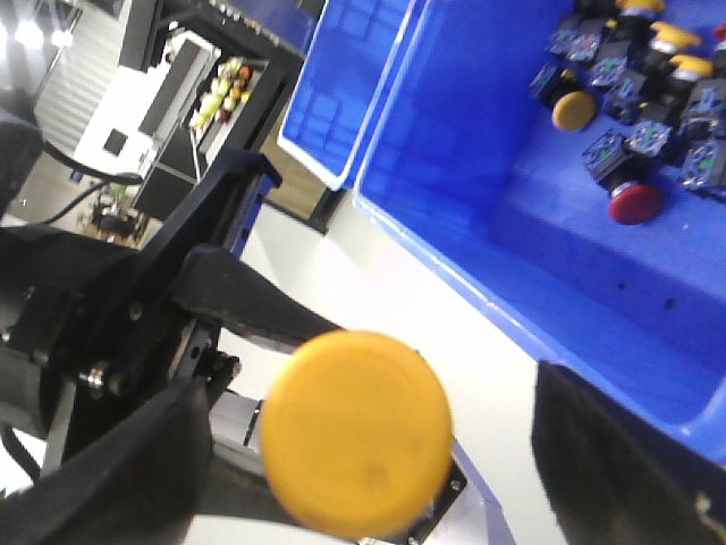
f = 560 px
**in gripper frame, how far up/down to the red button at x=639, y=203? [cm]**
down by 3.8 cm

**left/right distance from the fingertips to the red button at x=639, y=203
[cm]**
right by 20.5 cm

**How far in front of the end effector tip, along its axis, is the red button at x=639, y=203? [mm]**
approximately 315 mm

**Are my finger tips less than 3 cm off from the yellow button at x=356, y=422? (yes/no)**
yes

